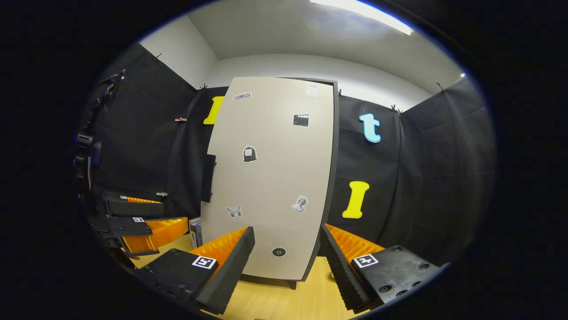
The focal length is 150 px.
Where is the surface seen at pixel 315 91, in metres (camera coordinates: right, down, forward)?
(0.093, -0.250, 0.379)

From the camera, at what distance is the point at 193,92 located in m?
1.02

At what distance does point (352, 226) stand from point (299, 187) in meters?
0.73

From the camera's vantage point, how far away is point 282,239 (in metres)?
0.34

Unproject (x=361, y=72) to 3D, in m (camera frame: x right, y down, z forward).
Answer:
(0.776, -1.043, 0.999)

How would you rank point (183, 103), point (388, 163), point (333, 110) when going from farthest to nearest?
point (183, 103)
point (388, 163)
point (333, 110)

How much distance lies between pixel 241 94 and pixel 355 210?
0.95 m

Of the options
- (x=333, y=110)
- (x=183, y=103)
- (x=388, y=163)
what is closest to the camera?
(x=333, y=110)

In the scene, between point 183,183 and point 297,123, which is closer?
point 297,123

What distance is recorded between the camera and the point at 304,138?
36.2cm

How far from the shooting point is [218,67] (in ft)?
3.81

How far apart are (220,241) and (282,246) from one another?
0.975 ft

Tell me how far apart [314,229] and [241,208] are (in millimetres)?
204

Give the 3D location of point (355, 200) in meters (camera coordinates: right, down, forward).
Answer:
(0.457, 0.274, 0.819)

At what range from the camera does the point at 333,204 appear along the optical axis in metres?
0.84

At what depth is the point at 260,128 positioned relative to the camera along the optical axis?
1.258ft

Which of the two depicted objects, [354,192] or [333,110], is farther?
[354,192]

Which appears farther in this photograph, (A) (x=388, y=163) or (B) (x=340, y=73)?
(B) (x=340, y=73)

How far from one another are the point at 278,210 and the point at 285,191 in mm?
62

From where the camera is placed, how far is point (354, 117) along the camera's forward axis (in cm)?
89.4

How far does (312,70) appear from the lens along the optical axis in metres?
1.04

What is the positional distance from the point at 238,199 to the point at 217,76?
1.52 meters

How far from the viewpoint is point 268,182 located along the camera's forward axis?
36.1 centimetres
